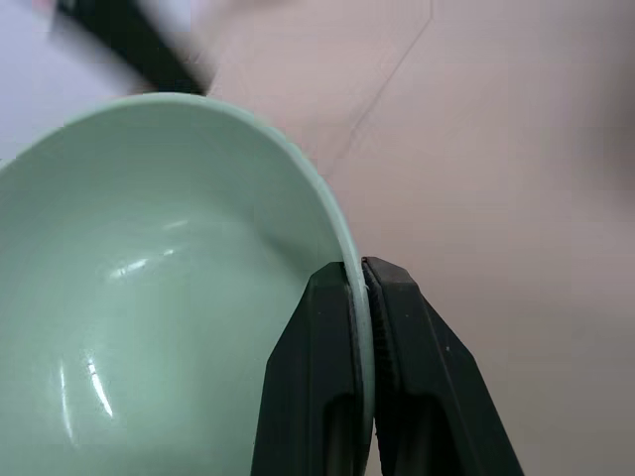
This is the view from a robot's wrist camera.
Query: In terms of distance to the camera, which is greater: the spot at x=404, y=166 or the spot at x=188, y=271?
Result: spot at x=404, y=166
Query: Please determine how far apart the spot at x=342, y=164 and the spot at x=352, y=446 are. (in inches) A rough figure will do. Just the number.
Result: 8
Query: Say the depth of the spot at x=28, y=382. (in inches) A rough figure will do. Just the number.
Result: 5
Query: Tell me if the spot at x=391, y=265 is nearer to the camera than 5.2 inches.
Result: Yes.
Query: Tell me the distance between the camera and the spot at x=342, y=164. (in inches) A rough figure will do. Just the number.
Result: 10
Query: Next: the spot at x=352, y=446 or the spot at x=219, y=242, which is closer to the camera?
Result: spot at x=352, y=446
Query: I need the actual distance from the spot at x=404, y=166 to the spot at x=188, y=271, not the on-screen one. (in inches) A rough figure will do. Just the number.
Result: 6
